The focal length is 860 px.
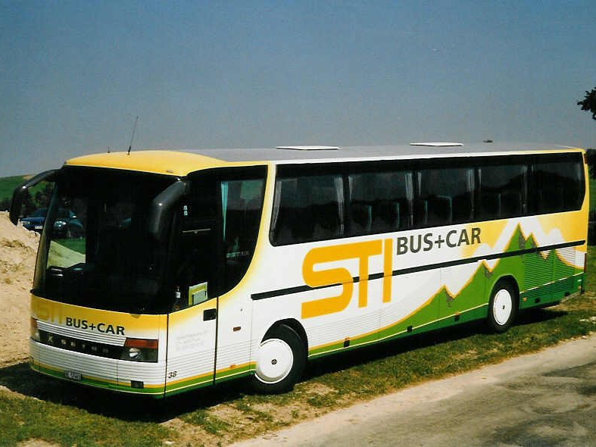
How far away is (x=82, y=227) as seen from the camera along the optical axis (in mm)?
10743

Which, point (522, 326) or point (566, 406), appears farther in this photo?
point (522, 326)

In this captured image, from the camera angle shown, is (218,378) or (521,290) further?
(521,290)

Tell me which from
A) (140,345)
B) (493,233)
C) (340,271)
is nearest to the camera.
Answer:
(140,345)

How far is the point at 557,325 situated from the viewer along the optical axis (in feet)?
56.2

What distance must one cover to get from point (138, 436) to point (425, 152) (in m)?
7.03

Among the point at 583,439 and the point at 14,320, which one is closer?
the point at 583,439

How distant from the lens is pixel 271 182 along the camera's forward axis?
1156 centimetres

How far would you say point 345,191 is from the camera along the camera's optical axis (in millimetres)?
12646

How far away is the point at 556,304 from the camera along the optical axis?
17.2 m

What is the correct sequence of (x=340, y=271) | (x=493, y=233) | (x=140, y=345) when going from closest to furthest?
(x=140, y=345), (x=340, y=271), (x=493, y=233)

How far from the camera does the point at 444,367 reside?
13.8 meters

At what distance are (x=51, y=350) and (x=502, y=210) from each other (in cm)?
855

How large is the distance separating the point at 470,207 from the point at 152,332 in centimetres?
695

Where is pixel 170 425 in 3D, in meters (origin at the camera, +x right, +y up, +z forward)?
(-1.56, -2.47, 10.47)

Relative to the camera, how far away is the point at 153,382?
10.1 meters

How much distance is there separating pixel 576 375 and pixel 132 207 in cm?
761

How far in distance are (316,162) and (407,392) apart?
3.59m

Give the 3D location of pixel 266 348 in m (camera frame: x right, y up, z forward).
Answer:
(-0.43, -1.69, 11.63)

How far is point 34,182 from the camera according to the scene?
1125 centimetres

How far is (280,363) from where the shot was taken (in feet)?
38.9

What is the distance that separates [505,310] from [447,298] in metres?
2.16

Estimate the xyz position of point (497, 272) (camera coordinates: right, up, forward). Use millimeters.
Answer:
(3664, -898, 15731)
